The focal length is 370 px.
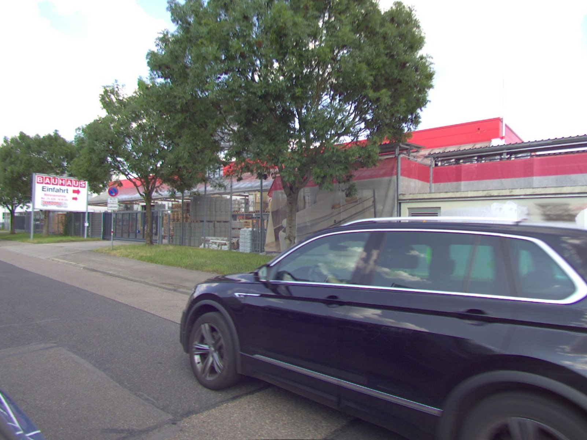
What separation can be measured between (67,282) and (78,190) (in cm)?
2719

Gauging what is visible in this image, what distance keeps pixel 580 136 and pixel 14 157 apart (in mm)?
39530

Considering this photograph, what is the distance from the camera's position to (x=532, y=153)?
13513 millimetres

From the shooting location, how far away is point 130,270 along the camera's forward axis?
1300 cm

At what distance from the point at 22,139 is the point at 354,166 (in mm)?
34850

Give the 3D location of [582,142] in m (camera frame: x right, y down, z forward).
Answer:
(10.30, -2.68, 13.01)

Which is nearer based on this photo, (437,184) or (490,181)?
(490,181)

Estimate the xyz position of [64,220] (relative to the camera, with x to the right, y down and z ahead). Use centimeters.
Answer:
(-2487, 4, 3987)

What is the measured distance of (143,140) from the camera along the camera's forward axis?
834 inches

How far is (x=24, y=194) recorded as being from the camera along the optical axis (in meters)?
43.2

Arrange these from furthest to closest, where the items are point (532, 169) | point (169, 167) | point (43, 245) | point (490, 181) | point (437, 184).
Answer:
1. point (43, 245)
2. point (169, 167)
3. point (437, 184)
4. point (490, 181)
5. point (532, 169)

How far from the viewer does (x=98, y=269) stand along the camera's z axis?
13.4 m

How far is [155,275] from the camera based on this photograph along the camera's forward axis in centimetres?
1176

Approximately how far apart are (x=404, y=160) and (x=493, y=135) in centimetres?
1485

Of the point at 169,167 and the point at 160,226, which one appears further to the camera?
the point at 160,226

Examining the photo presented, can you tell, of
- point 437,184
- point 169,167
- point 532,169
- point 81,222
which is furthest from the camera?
point 81,222

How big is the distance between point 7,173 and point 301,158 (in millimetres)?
32470

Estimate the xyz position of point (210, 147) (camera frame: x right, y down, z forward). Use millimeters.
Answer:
(-2711, -2321, 11969)

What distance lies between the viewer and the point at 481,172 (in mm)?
14595

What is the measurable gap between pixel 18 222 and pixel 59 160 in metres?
32.7

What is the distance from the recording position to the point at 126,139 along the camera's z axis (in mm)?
18554

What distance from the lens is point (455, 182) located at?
15278mm

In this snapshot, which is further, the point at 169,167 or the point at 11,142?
the point at 11,142
